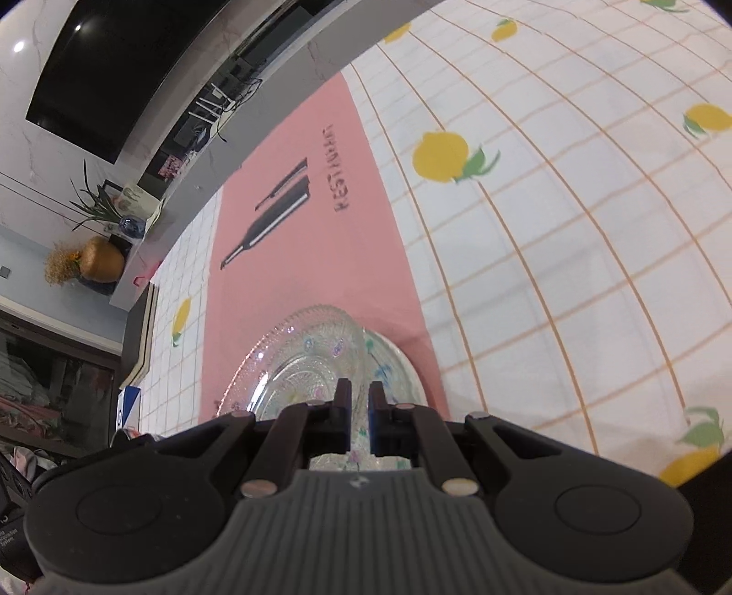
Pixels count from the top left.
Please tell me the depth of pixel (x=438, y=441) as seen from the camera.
~7.5 centimeters.

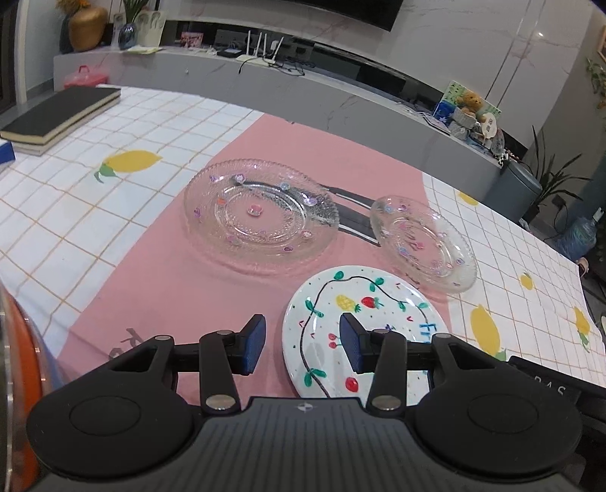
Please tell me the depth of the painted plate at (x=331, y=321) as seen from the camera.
~20.1 centimeters.

